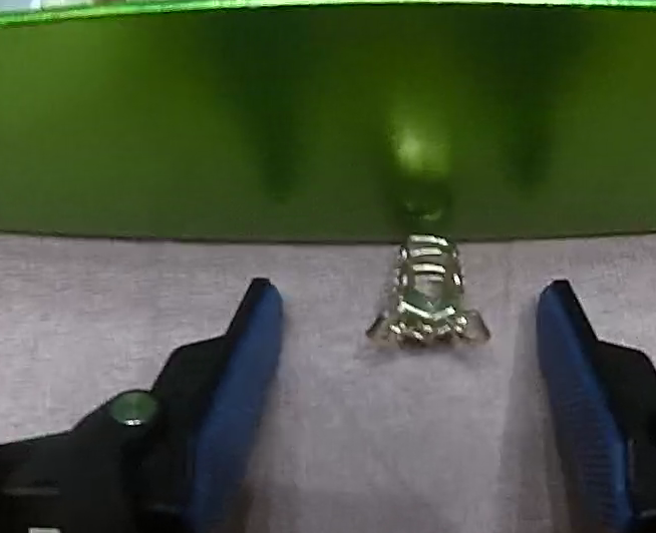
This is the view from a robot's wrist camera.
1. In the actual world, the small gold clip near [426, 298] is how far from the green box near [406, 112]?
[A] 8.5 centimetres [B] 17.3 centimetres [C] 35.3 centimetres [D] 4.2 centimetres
D
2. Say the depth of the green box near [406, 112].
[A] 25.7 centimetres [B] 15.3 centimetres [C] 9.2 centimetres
C
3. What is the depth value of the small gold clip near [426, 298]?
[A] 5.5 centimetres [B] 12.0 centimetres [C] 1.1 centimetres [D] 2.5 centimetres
B
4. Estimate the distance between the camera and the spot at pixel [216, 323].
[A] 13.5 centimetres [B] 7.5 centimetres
A
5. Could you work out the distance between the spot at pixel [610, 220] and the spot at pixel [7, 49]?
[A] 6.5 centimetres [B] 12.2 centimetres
B
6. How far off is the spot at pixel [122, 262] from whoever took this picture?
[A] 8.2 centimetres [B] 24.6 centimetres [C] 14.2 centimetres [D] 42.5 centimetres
C
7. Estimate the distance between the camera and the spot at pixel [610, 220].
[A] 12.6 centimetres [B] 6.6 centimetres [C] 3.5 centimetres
A
